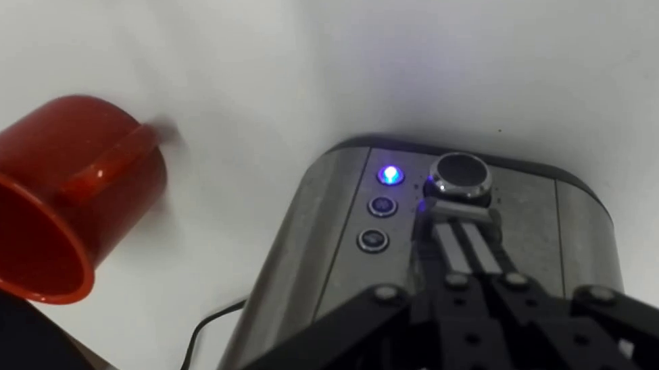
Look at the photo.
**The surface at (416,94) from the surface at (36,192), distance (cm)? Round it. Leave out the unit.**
18

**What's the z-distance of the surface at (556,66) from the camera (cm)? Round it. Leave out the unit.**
20

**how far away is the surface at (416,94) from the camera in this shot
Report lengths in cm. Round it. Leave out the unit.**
23

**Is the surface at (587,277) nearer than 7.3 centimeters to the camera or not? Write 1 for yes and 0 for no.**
0

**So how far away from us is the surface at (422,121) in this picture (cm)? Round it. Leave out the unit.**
24

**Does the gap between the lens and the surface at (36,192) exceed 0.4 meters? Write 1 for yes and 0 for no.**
0

